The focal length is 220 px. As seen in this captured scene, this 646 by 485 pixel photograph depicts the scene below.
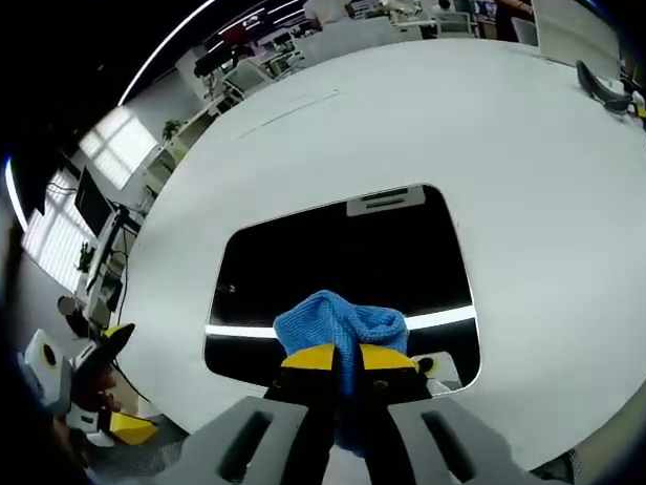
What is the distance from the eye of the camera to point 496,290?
11.0cm

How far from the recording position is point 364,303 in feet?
0.470

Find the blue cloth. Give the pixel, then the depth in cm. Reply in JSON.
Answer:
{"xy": [339, 324], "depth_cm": 10.9}

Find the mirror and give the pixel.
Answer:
[335,254]

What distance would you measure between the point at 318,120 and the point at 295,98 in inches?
9.55

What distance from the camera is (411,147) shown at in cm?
21.5

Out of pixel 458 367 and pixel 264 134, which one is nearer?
pixel 458 367

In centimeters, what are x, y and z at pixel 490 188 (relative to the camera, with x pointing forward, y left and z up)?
(14.8, -14.5, 4.9)

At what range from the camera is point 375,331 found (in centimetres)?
10.0

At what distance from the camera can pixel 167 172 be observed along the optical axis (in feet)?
11.419

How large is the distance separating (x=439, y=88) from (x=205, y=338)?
19.45 inches

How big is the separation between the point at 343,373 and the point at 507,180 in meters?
0.206

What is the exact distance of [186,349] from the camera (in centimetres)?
19.8

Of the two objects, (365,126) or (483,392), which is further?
(365,126)

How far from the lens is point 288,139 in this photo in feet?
1.160

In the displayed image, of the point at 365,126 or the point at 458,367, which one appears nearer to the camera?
the point at 458,367

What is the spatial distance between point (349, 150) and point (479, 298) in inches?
8.60

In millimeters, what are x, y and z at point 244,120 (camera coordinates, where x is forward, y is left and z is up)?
(608, 259, 397)

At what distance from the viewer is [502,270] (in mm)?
114
